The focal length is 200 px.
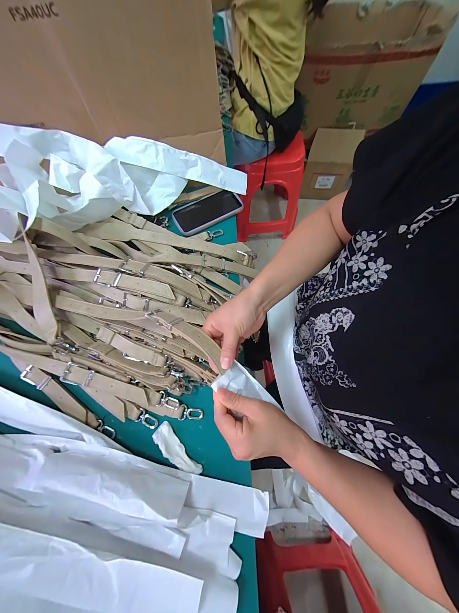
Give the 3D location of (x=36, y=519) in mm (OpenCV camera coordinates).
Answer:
(-252, 278, 260)

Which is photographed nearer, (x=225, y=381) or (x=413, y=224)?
(x=413, y=224)

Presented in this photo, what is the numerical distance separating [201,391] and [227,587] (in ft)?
0.80

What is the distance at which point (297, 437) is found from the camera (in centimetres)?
24.7

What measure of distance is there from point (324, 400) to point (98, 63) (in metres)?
0.77

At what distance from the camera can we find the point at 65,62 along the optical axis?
15.12 inches

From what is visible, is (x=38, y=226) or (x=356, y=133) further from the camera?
(x=356, y=133)

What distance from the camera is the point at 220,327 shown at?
284mm

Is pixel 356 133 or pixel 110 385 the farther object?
pixel 356 133

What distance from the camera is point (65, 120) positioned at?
47.4cm

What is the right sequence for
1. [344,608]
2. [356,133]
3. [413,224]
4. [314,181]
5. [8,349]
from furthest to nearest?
[314,181] → [356,133] → [344,608] → [8,349] → [413,224]

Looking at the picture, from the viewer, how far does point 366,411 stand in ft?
0.66

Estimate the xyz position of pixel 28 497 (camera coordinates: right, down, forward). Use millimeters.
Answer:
(-285, 270, 282)

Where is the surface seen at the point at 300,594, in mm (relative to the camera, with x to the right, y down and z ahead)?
(281, 1140, 789)

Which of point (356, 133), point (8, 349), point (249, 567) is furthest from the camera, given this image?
point (356, 133)

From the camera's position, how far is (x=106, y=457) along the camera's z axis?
30.7cm

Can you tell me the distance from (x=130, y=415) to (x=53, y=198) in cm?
48.5

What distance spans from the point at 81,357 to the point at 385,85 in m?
1.59

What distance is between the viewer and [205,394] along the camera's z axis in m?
0.37

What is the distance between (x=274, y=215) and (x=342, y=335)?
4.567 ft

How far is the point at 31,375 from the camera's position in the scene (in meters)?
0.38

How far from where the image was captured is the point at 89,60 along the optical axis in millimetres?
415

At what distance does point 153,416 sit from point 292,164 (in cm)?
109.4
